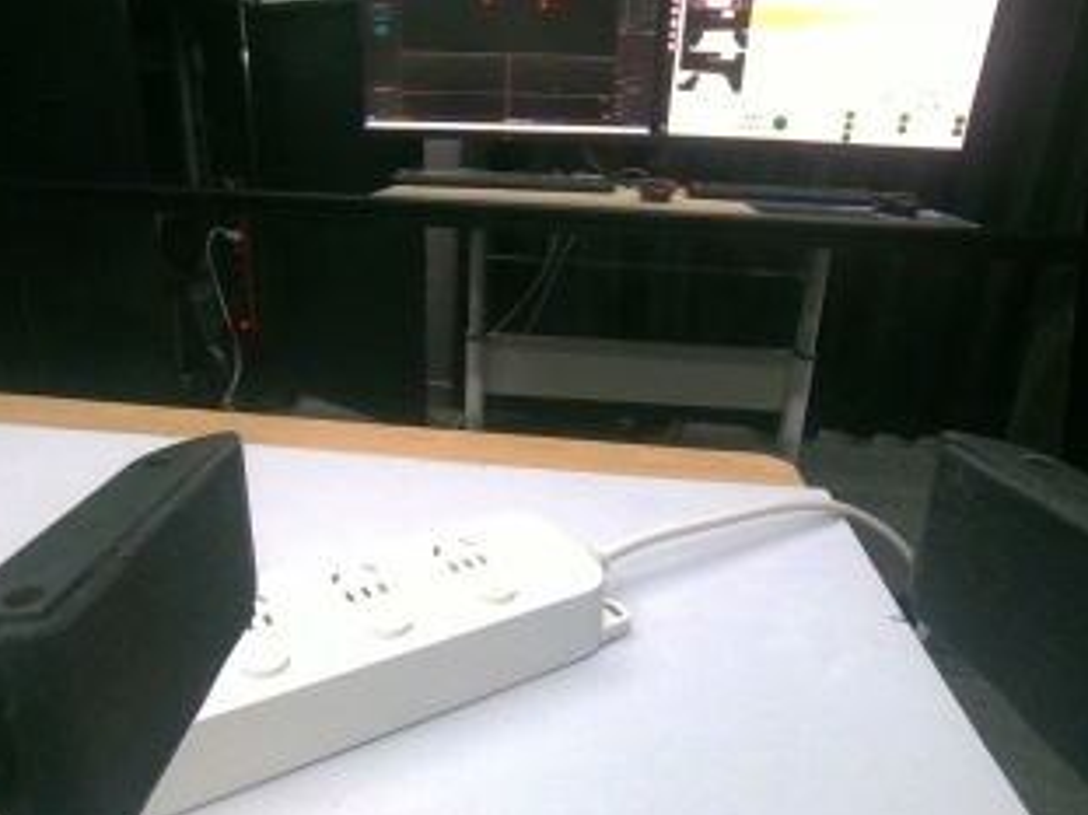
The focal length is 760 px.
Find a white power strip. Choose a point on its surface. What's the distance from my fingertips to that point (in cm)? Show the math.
Where the fingertips would meet: at (559, 460), depth: about 11.2 cm
White power strip: at (390, 638), depth: about 25.1 cm
Forward = object depth - fingertip depth = 25.1 - 11.2 = 13.9 cm
Right of the fingertips: about -4.5 cm
Down from the fingertips: about 6.7 cm
Distance = sqrt(forward^2 + right^2 + down^2) = sqrt(13.9^2 + (-4.5)^2 + 6.7^2) = 16.1 cm
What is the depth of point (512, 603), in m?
0.273
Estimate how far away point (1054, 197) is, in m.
2.028
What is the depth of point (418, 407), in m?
2.294
